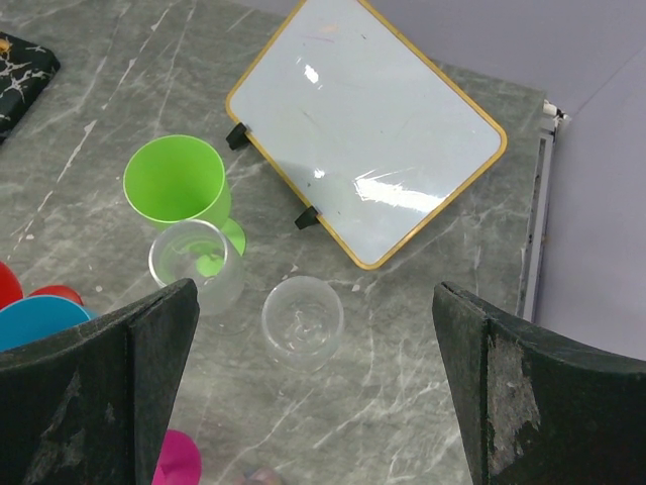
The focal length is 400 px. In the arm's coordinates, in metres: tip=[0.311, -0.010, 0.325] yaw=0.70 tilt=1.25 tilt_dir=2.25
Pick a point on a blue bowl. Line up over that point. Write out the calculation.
Blue bowl: at (32, 318)
Where the gripper would land: (311, 355)
Offset right in the image ≈ -0.219 m
Offset up in the image ≈ 0.013 m
Image right, in the arm's axes = (cos(yaw), sin(yaw)) = (cos(0.70), sin(0.70)) = (0.765, 0.644)
Image up, in the arm's axes = (-sin(yaw), cos(yaw)) = (-0.644, 0.765)
Move = offset right × image right + offset up × image up = -0.219 × (0.765, 0.644) + 0.013 × (-0.644, 0.765) = (-0.176, -0.131) m
Goal = tip + move = (0.311, -0.010) + (-0.176, -0.131) = (0.135, -0.141) m
Distance to move = √((-0.176)² + (-0.131)²) = 0.219 m
Lined up to begin with (within 0.02 m)? 0.219 ≥ 0.02, so no
